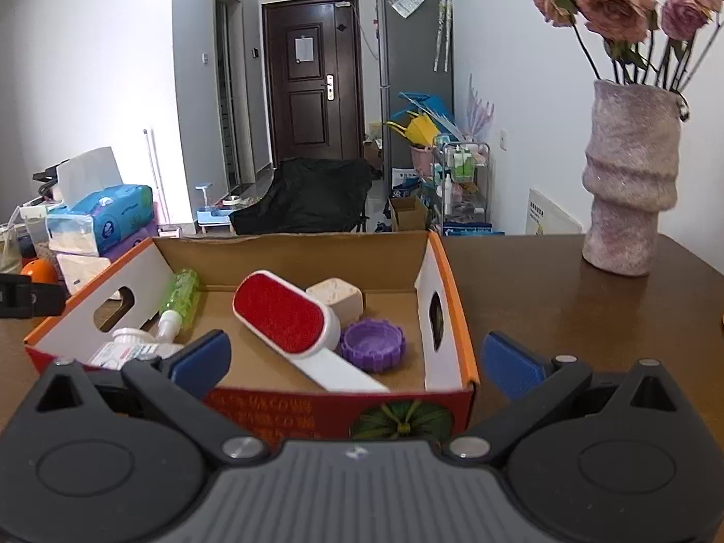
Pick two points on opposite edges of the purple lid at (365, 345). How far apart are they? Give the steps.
Real size ~ 5.4 cm
Endpoints: (338, 345), (405, 345)
Size in the image = 405 - 338 = 67 px
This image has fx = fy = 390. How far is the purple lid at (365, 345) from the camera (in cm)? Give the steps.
Distance = focal length * real size / size in the image = 390 * 5.4 / 67 = 31.4 cm
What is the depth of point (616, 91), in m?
0.348
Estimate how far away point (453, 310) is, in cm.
25.9
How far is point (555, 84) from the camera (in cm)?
109.2
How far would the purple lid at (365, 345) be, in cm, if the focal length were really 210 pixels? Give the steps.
Distance = focal length * real size / size in the image = 210 * 5.4 / 67 = 16.9 cm
